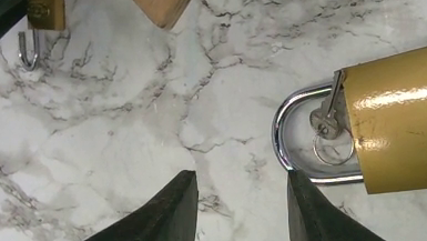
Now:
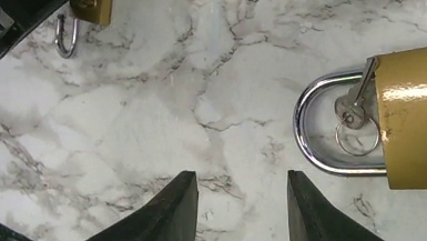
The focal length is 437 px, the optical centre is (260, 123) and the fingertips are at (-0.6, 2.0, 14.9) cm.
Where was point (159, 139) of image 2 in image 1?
[147, 165]
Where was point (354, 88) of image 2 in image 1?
[326, 100]
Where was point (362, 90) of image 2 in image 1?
[333, 102]
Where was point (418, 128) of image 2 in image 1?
[388, 133]
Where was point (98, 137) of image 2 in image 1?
[88, 168]
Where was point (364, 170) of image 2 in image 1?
[343, 178]
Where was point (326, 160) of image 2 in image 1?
[306, 172]
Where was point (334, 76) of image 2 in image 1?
[307, 90]
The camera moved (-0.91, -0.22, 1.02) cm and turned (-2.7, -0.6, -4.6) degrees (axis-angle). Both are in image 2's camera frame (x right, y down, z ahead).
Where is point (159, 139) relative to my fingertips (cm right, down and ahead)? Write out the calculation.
Match in image 1: (147, 165)
Lens distortion: small
Corrected for the turn = (147, 165) rotated by (2.7, 0.6, 4.6) degrees = (150, 135)
Parallax in x = 150 − 159 = -9 px, too small to triangulate
Estimated depth ≈ 30.6 cm
Right of the camera = (x − centre x) × depth ÷ focal length = (159 − 260) × 30.6 ÷ 437 = -7.1 cm
Down from the camera = (y − centre y) × depth ÷ focal length = (139 − 123) × 30.6 ÷ 437 = 1.1 cm
Offset = (right, down, depth) − fingertips = (-7.1, 1.1, 30.6) − (-0.6, 2.0, 14.9) = (-6.5, -0.9, 15.7) cm
Would closing now pinch that exact spot? no
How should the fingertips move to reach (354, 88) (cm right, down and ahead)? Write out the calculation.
Match in image 1: (326, 100)
Lens distortion: small
Corrected for the turn = (326, 100) rotated by (2.7, 0.6, 4.6) degrees = (333, 85)
Parallax in x = 333 − 354 = -21 px
Pixels from centre = 333 − 260 = 73 px
Depth = (focal length × move right − pixels from centre × move ahead) ÷ parallax = (437 × (-0.91) − 73 × 1.02) ÷ (-21) = (-397.67 − 74.46) ÷ (-21) = -472.13 ÷ (-21) = 22.5 cm
Right of the camera = (x − centre x) × depth ÷ focal length = (354 − 260) × 22.5 ÷ 437 = 4.8 cm
Down from the camera = (y − centre y) × depth ÷ focal length = (88 − 123) × 22.5 ÷ 437 = -1.8 cm
Offset = (right, down, depth) − fingertips = (4.8, -1.8, 22.5) − (-0.6, 2.0, 14.9) = (5.4, -3.8, 7.6) cm
Would closing now pinch that exact spot? no
